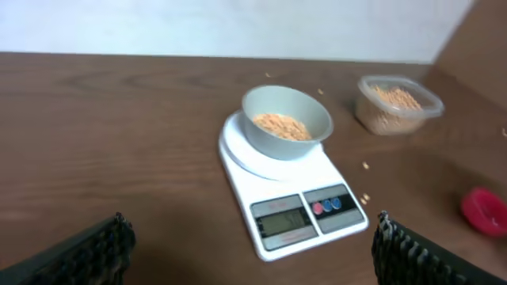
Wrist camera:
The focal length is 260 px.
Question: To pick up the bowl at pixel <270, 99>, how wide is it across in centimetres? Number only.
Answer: 11.5

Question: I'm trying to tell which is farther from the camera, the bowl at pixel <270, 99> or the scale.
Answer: bowl

